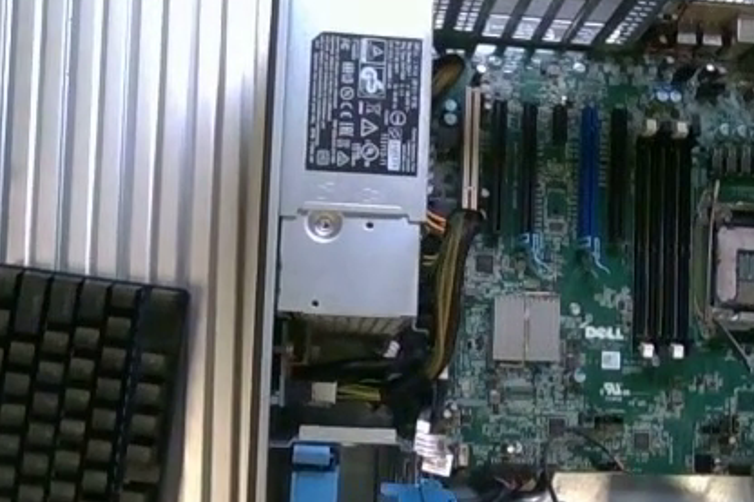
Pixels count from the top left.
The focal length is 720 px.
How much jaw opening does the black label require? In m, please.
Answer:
0.050 m
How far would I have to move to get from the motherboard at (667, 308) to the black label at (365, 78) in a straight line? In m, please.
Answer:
0.271 m
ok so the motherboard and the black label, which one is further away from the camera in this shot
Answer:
the motherboard
